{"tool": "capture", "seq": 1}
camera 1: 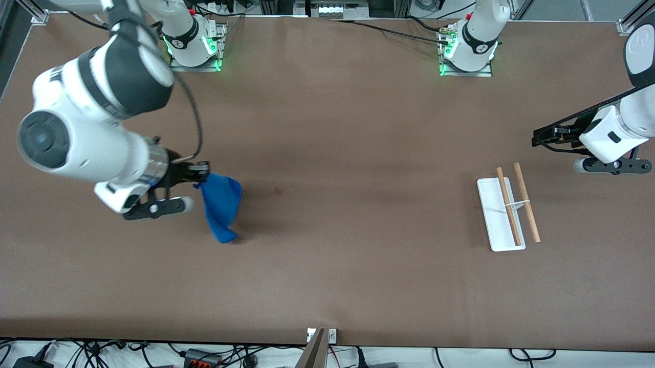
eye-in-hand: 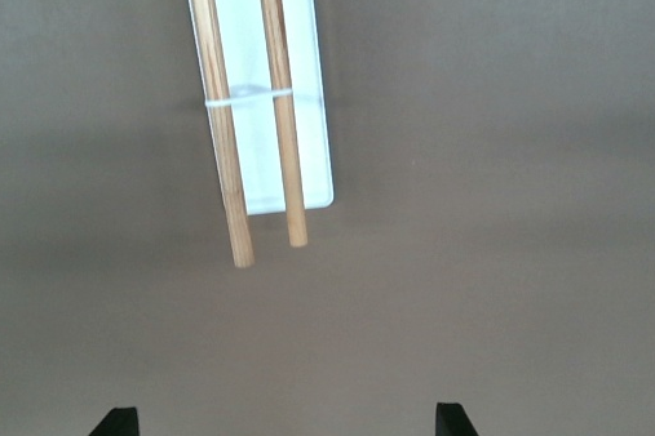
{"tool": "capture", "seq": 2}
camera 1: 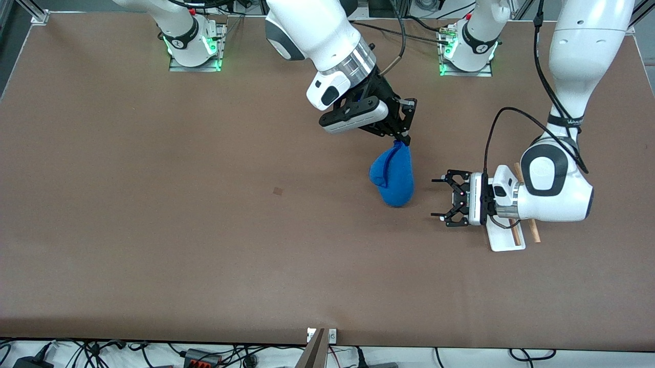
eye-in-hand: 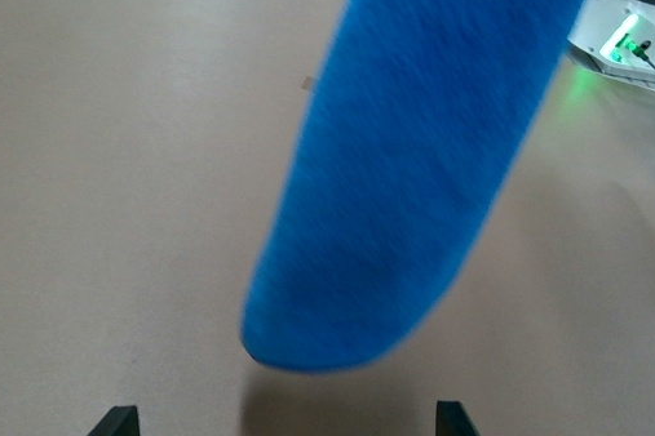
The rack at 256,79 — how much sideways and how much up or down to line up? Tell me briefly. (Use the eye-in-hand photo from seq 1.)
0.047 metres left and 0.165 metres up.
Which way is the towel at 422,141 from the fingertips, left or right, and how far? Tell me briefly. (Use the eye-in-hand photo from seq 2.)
Something like 0.049 metres right.
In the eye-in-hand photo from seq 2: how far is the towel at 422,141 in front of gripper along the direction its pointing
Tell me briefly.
0.037 metres more.
